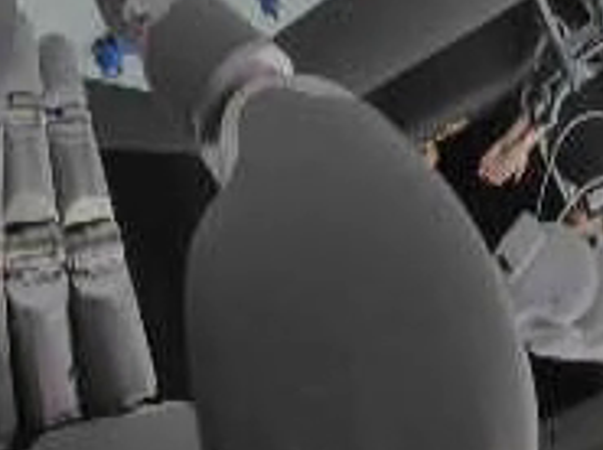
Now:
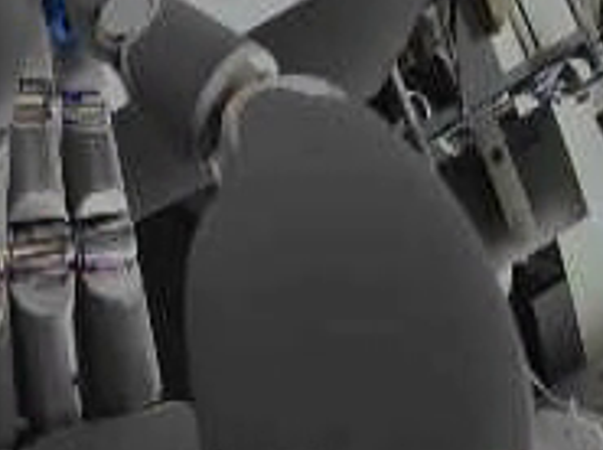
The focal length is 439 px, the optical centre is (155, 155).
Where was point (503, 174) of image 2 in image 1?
out of view
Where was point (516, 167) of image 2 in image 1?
out of view
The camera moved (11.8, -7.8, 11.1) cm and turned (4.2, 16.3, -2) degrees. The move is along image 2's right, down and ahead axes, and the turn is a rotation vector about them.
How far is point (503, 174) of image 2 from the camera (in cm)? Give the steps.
Match in image 1: out of view, so can't triangulate
Depth by eye ≈ 100.9 cm
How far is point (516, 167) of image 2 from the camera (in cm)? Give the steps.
Match in image 1: out of view, so can't triangulate
Depth by eye ≈ 102.2 cm
